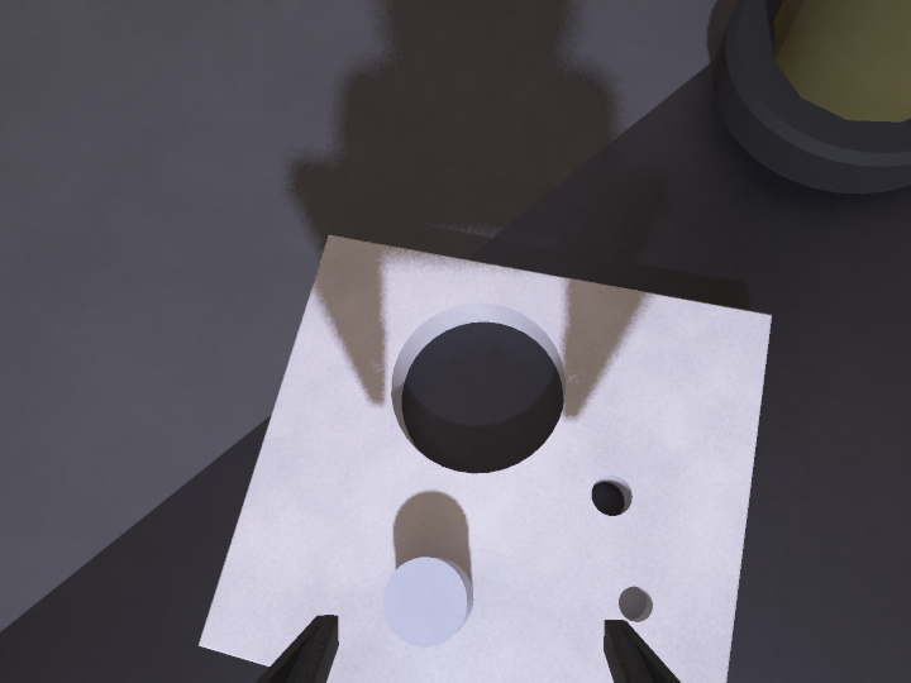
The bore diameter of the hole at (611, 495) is 11 millimetres.
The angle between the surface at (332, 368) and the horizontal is 0 degrees.
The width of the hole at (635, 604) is 9 millimetres.
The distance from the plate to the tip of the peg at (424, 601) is 19 millimetres.
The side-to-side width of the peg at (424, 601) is 21 millimetres.
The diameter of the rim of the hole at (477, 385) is 53 millimetres.
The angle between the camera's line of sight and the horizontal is 71 degrees.
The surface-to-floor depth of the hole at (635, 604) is 11 millimetres.
